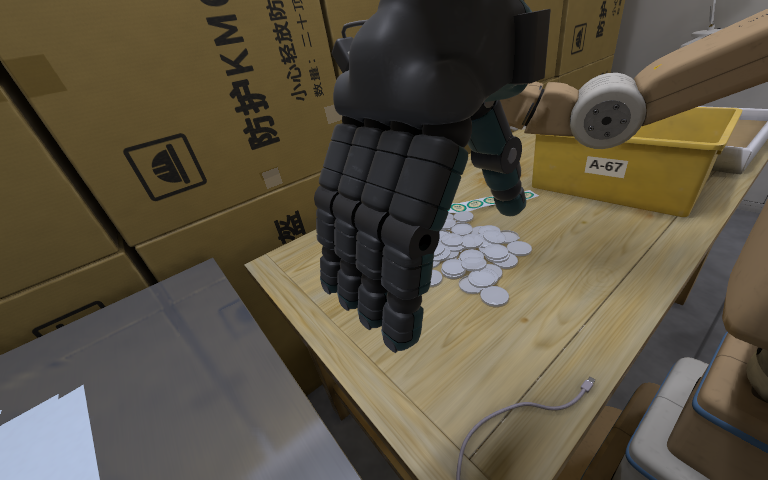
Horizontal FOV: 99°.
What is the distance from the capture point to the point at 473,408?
0.474 metres

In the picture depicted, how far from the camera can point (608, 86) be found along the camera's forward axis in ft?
1.597

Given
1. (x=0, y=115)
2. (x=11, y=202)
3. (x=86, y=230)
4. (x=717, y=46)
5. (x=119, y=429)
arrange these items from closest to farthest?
(x=717, y=46), (x=119, y=429), (x=0, y=115), (x=11, y=202), (x=86, y=230)

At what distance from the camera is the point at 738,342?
47.1cm

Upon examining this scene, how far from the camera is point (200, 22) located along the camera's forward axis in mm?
732

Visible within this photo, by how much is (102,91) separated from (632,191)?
1.229 metres

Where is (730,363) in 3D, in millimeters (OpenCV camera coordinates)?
(476, 170, 448)

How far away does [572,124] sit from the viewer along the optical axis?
1.745 ft

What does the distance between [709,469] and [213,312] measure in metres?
0.872

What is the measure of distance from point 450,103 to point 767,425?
553mm

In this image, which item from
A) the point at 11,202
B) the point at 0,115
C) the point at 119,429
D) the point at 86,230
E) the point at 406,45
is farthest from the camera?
the point at 86,230

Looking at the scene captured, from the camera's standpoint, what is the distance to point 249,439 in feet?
1.495

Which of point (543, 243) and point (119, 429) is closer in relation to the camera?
point (119, 429)

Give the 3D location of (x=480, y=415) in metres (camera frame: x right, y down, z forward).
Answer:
(0.138, 0.250, 0.465)

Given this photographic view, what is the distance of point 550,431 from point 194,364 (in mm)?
582

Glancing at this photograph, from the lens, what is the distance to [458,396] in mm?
493

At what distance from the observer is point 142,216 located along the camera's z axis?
0.789 m

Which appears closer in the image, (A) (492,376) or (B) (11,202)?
(A) (492,376)

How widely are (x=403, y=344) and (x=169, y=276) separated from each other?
884 mm

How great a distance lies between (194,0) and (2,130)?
449 millimetres

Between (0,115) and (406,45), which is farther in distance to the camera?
(0,115)

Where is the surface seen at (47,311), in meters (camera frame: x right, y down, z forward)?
(-0.759, 0.161, 0.735)

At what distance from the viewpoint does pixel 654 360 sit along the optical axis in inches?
49.91
